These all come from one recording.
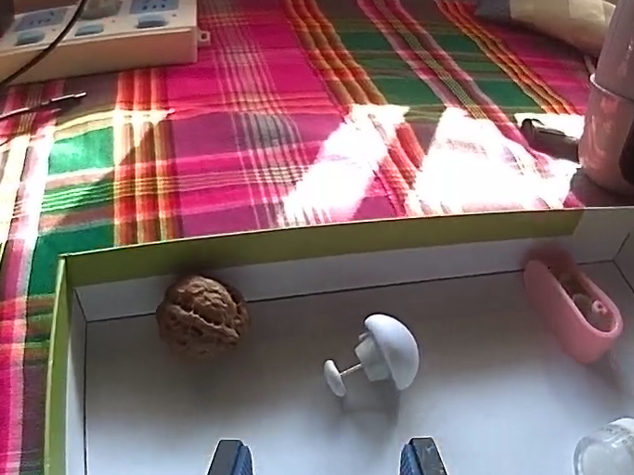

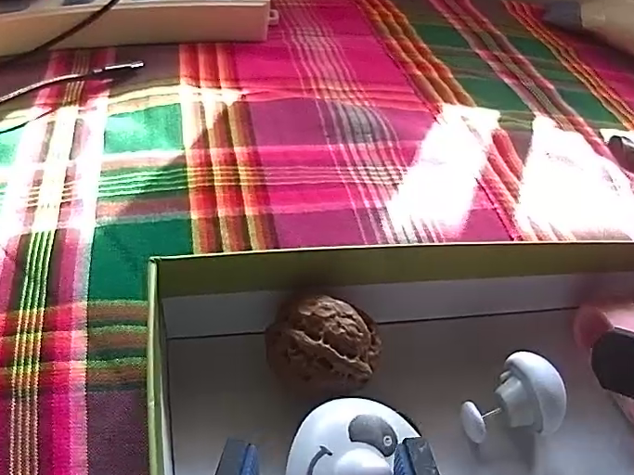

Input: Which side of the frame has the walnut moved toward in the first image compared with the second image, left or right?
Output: Left
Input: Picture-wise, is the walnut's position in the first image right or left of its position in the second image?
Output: Left
